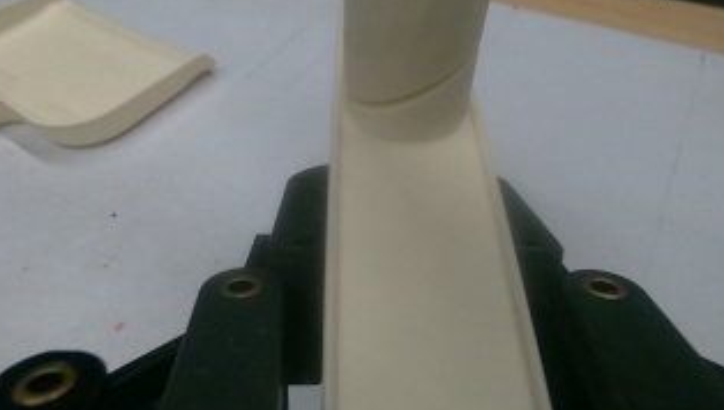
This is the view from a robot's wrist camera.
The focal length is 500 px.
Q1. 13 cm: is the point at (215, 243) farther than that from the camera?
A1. Yes

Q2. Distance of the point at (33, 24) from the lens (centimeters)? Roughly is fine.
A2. 36 cm

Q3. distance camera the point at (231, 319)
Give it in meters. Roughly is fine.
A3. 0.07 m

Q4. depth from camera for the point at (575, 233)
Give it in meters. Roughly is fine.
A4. 0.23 m

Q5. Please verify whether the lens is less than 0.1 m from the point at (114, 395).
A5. Yes

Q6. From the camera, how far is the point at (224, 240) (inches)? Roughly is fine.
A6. 9 in

